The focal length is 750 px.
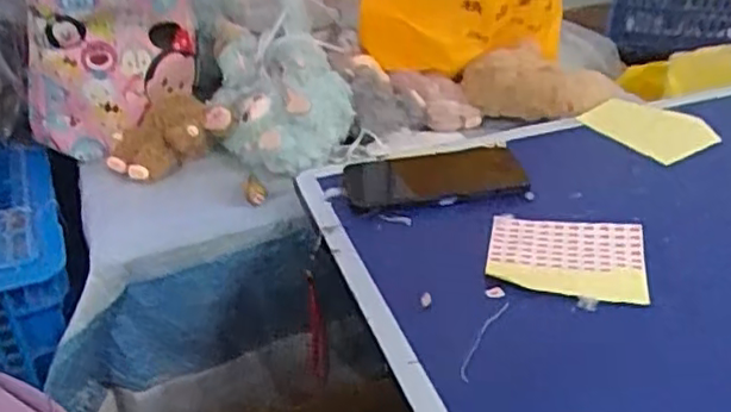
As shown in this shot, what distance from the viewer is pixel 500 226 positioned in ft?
2.10

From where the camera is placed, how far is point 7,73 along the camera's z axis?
799 mm

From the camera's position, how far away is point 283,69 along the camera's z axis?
2.623 ft

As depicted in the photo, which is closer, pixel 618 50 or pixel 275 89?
pixel 275 89

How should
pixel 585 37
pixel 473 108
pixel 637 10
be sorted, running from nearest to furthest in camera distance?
pixel 473 108 → pixel 585 37 → pixel 637 10

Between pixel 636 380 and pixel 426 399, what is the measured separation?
159 mm

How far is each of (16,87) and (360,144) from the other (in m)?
0.37

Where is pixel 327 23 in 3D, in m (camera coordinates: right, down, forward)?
(-0.045, -0.221, 0.910)

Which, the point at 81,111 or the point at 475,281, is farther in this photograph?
the point at 81,111

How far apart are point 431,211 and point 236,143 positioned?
243 mm

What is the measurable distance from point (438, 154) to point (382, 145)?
0.09 metres

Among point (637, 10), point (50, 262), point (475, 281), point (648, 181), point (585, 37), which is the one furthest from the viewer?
point (637, 10)

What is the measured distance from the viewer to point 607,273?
574 mm

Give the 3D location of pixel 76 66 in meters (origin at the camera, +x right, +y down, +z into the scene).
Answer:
(-0.292, -0.142, 0.762)

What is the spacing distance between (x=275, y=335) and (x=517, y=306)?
29.4 centimetres

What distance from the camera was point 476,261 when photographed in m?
0.59

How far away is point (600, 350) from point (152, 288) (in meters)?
0.40

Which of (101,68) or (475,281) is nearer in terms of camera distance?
(475,281)

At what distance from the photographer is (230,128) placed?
2.582 feet

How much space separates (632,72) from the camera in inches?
51.91

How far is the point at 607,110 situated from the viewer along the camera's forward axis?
81.4 cm

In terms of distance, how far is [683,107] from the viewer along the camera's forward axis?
80.7cm

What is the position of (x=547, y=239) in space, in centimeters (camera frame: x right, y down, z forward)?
(15.0, 2.8, 62.4)
